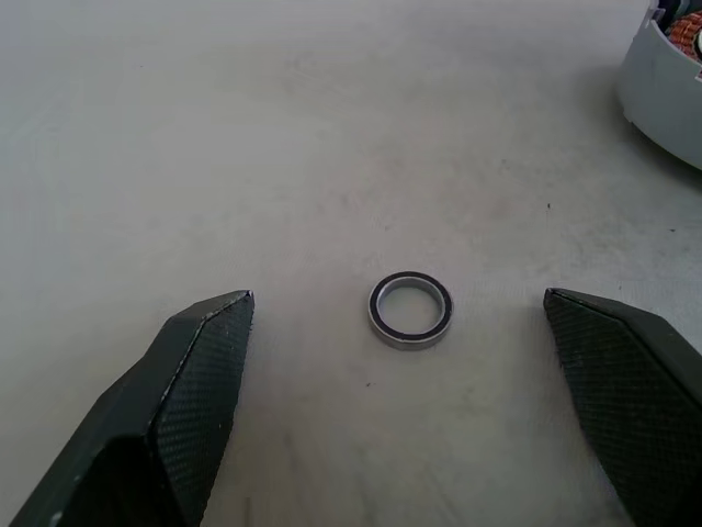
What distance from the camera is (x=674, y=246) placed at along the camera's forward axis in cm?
11.5

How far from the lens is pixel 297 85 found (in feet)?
0.558

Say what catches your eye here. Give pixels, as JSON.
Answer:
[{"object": "small ring", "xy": [410, 310]}]

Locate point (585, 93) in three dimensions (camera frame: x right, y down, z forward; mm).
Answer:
(86, -64, 159)

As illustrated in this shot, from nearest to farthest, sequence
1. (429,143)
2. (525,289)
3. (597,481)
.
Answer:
1. (597,481)
2. (525,289)
3. (429,143)

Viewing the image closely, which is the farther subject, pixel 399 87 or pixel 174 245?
pixel 399 87

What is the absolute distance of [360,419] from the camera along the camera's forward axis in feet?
0.300

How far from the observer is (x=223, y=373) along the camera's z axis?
85 millimetres

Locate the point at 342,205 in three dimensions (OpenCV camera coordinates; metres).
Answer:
(-0.003, -0.018, 0.129)

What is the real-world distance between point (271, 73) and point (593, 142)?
12.4 cm

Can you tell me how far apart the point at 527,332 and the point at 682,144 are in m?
0.077

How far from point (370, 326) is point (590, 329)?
0.047 metres

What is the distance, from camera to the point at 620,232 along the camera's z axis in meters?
0.119

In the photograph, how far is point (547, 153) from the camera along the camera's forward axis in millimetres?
140

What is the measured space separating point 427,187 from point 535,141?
44 mm

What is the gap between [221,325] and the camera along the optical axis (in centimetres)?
8.6

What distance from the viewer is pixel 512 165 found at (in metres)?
0.137

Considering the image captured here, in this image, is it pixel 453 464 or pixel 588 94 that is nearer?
pixel 453 464
